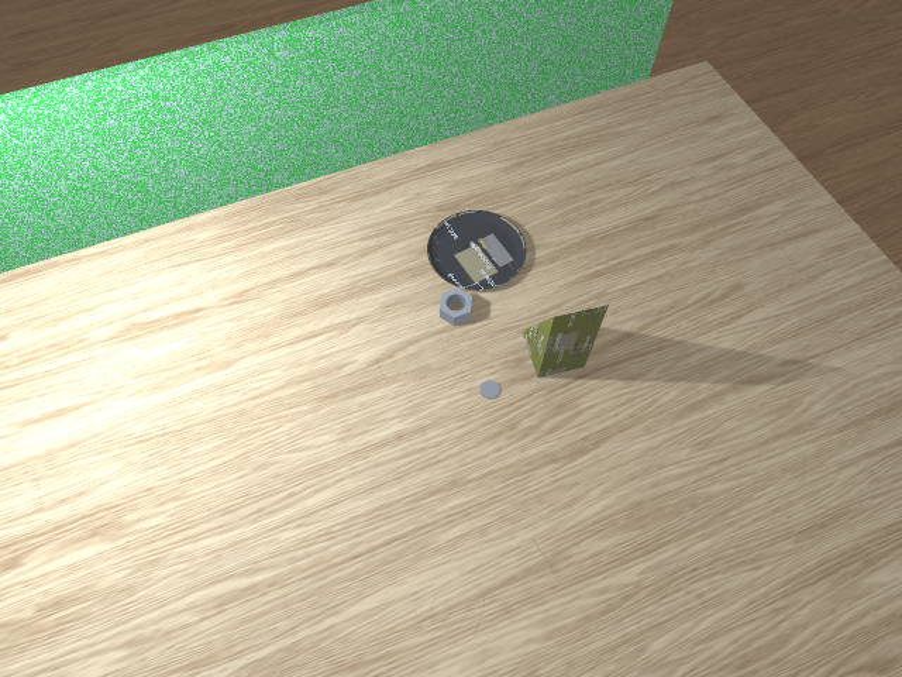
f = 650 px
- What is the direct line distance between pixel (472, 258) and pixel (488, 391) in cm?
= 19.2
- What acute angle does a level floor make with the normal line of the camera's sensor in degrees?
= 61
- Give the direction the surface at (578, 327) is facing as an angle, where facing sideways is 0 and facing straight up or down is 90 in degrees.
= 0
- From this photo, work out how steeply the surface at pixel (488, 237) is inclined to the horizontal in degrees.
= 0
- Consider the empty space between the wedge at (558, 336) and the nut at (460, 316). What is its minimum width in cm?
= 6.5
